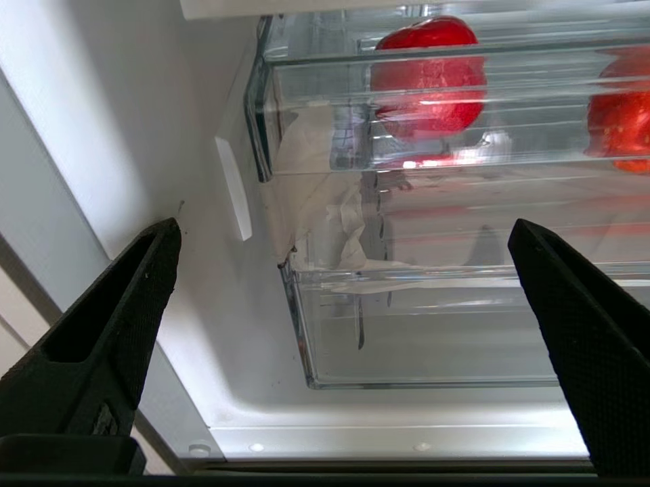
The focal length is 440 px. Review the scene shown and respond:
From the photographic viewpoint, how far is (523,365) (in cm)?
21.3

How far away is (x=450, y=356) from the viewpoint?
0.710ft

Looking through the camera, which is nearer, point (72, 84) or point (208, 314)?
point (72, 84)

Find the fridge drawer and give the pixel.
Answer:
(451, 325)

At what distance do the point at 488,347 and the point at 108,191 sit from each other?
0.182 metres

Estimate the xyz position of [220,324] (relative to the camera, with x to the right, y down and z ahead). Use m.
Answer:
(-0.043, 0.033, 0.179)

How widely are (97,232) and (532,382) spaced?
0.641ft

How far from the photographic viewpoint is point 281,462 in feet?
0.754

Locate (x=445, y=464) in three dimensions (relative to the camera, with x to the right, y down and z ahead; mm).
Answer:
(61, 113, 226)

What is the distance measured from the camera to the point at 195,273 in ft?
0.521

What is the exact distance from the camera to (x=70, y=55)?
0.099 meters

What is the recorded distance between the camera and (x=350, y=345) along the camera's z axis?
219 millimetres

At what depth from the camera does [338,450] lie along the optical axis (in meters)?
0.220

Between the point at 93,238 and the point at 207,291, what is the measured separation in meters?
0.047

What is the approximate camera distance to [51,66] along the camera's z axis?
3.89 inches

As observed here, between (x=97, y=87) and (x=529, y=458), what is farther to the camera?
(x=529, y=458)

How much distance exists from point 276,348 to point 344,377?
0.036 metres
